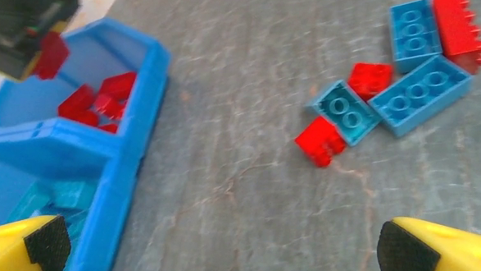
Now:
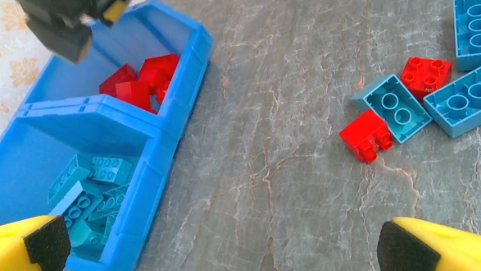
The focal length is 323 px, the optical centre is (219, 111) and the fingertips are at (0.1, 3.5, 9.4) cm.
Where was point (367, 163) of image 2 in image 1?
[322, 168]
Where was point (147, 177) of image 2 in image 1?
[108, 199]
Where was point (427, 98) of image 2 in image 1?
[373, 101]
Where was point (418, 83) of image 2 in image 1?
[364, 87]
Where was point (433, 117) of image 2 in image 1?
[381, 118]
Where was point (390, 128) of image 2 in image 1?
[342, 132]
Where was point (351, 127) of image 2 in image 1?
[305, 134]
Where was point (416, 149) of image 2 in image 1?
[367, 151]
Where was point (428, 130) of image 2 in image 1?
[376, 131]
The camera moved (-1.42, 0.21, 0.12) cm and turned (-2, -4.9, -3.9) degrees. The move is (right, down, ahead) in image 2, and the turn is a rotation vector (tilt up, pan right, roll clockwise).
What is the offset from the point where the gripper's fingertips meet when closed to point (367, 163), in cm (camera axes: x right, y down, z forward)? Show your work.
Same point in image 1: (322, 168)
Lens distortion: small
Without the rotation = (322, 168) rotated by (2, 4.9, 3.9) degrees = (349, 166)
Disparity in x = 349 − 367 = -18 px
Pixels from centre = 349 − 219 = 130 px
Depth = (focal length × move right − pixels from centre × move ahead) ÷ disparity = (323 × (-1.42) − 130 × 0.12) ÷ (-18) = (-458.66 − 15.6) ÷ (-18) = -474.26 ÷ (-18) = 26.3 cm
Right of the camera = (x − centre x) × depth ÷ focal length = (367 − 219) × 26.3 ÷ 323 = 12.1 cm
Down from the camera = (y − centre y) × depth ÷ focal length = (163 − 111) × 26.3 ÷ 323 = 4.2 cm
Offset = (right, down, depth) − fingertips = (12.1, 4.2, 26.3) − (0.1, 3.5, 9.4) = (12.0, 0.7, 16.9) cm
Would the fingertips close on that exact spot? no
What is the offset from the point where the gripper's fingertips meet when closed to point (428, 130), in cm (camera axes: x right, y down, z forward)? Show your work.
Same point in image 1: (376, 131)
Lens distortion: small, but the shift is too small to rely on once the turn is undone
Depth by eye ≈ 25.7 cm
Right of the camera ≈ 16.8 cm
Down from the camera ≈ 1.5 cm
Offset = (right, down, depth) − fingertips = (16.8, 1.5, 25.7) − (0.1, 3.5, 9.4) = (16.7, -2.0, 16.3) cm
Would the fingertips close on that exact spot? no
